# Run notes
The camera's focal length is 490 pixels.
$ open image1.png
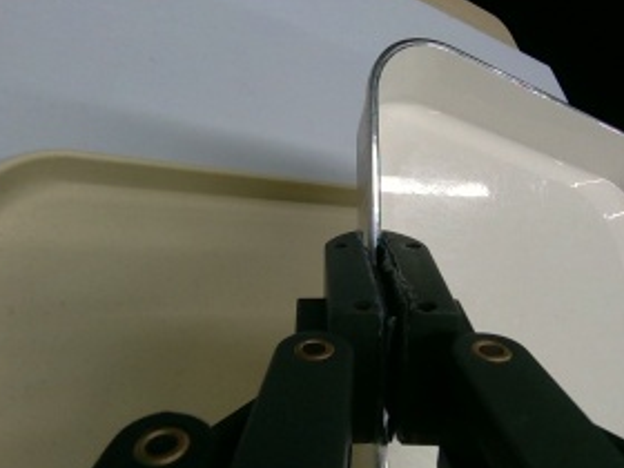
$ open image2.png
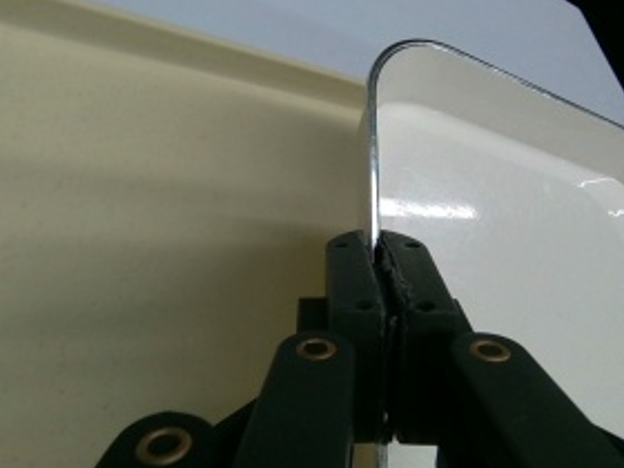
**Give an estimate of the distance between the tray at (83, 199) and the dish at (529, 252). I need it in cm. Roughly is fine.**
The segment joining the tray at (83, 199) and the dish at (529, 252) has a length of 14 centimetres.

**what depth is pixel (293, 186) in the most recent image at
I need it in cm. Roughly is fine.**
The distance from the camera to pixel (293, 186) in the most recent image comes out to 18 centimetres.

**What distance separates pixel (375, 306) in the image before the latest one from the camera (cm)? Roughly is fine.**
The range from the camera to pixel (375, 306) in the image before the latest one is 8 centimetres.

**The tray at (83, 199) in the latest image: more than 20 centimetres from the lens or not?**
no

